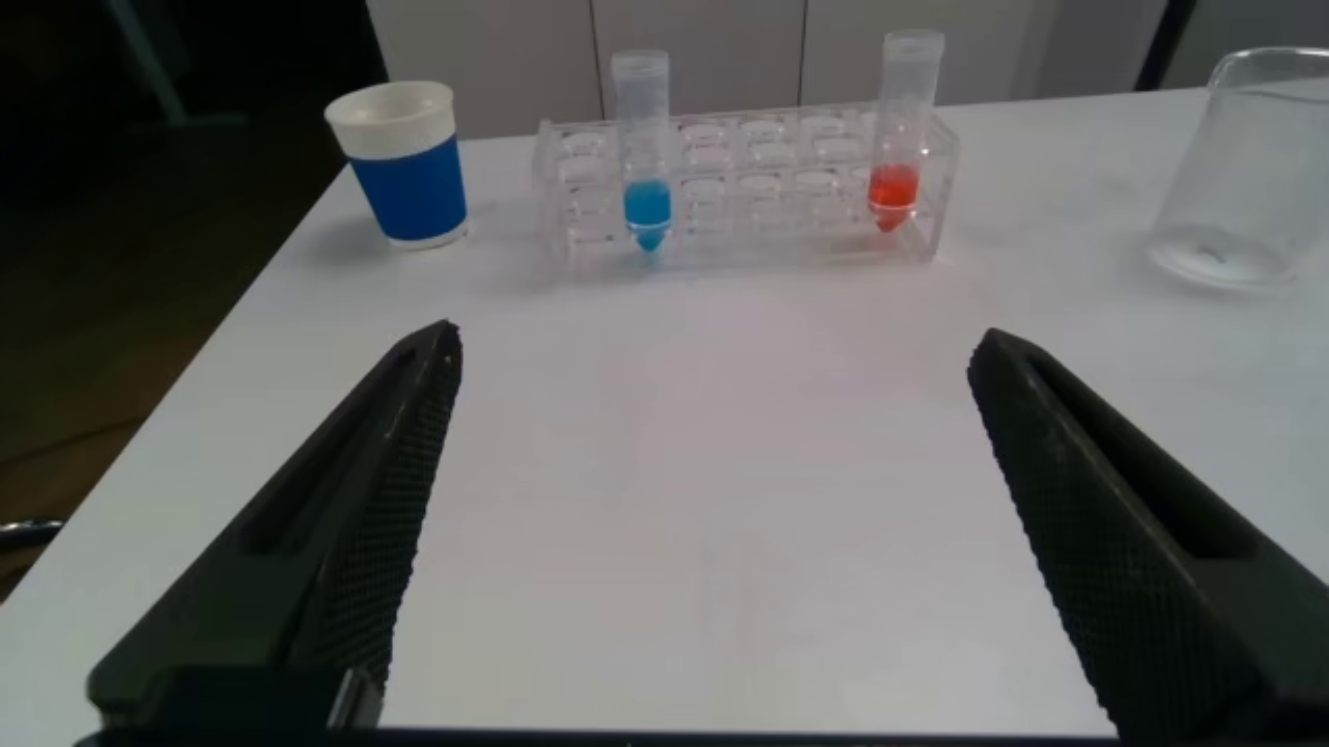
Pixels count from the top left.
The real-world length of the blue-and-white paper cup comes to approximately 4 inches.
